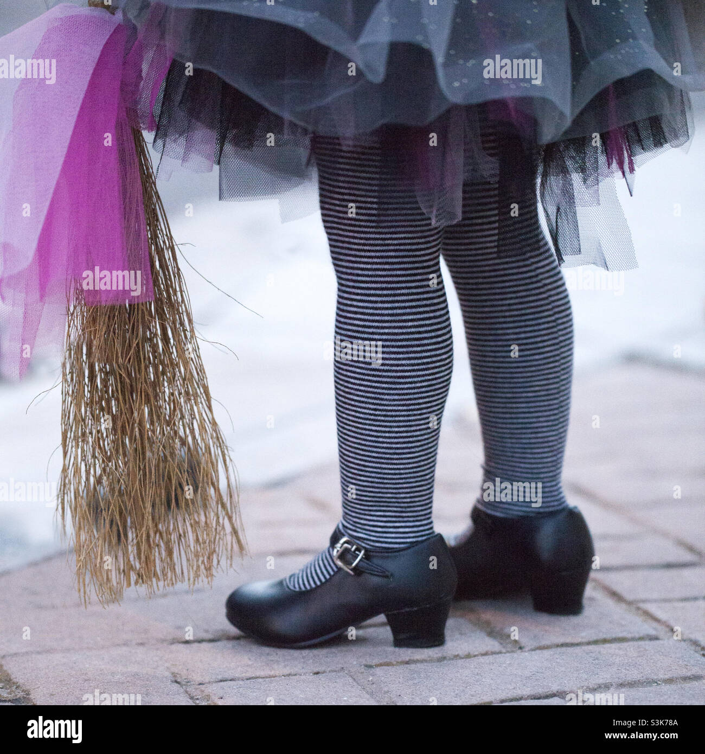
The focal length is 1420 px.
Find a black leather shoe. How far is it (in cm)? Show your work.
Location: (354, 599)
Endpoints: (228, 619), (456, 580)
Apparent span = √((456 - 228)² + (619 - 580)²) = 231 px
Physical span ≈ 19.5 cm
Distance = focal length · physical span / apparent span = 1420 · 19.5 / 231 = 119.9 cm
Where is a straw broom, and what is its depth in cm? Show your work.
Location: (145, 435)
Endpoints: (133, 129), (148, 593)
Apparent span = √((148 - 133)² + (593 - 129)²) = 464 px
Physical span ≈ 38.5 cm
Distance = focal length · physical span / apparent span = 1420 · 38.5 / 464 = 117.8 cm
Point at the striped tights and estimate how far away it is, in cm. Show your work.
Location: (419, 352)
Endpoints: (374, 141), (430, 533)
Apparent span = √((430 - 374)² + (533 - 141)²) = 396 px
Physical span ≈ 32.9 cm
Distance = focal length · physical span / apparent span = 1420 · 32.9 / 396 = 118.0 cm
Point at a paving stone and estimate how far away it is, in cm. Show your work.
Location: (320, 656)
Endpoints: (169, 665), (494, 641)
Apparent span = √((494 - 169)² + (665 - 641)²) = 326 px
Physical span ≈ 27.5 cm
Distance = focal length · physical span / apparent span = 1420 · 27.5 / 326 = 119.8 cm
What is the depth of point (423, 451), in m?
1.179
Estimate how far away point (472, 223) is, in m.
1.222
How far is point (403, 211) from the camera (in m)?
1.135
